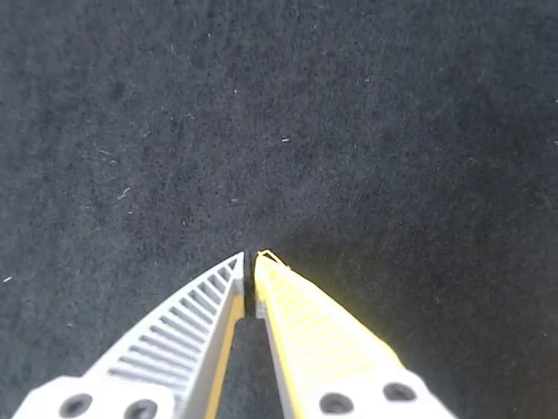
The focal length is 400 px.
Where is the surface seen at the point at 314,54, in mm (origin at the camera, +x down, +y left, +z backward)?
(-57, -17, -153)

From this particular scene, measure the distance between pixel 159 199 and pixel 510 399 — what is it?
0.492ft

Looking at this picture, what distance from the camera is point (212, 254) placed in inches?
5.82

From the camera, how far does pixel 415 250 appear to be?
0.15 meters

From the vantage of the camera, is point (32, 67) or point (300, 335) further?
point (32, 67)

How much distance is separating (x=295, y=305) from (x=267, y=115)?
77 mm

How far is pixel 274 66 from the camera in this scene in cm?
15.2

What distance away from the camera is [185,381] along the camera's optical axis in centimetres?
7.8

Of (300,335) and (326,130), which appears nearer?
(300,335)

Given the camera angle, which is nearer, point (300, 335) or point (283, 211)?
point (300, 335)

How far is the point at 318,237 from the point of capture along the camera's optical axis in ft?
0.49

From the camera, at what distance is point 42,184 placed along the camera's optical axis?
0.489 ft

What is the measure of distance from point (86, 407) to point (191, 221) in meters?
0.08

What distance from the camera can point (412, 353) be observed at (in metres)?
0.15

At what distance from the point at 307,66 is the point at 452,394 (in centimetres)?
13.4

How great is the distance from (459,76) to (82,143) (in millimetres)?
146

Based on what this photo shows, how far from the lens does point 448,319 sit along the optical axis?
14.8cm

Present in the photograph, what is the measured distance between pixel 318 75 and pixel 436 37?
4.8 centimetres

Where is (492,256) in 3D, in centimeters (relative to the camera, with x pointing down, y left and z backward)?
(1.9, -8.3, -14.9)

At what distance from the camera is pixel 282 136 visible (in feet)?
0.49

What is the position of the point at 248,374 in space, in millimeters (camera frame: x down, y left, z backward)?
(62, 8, -146)
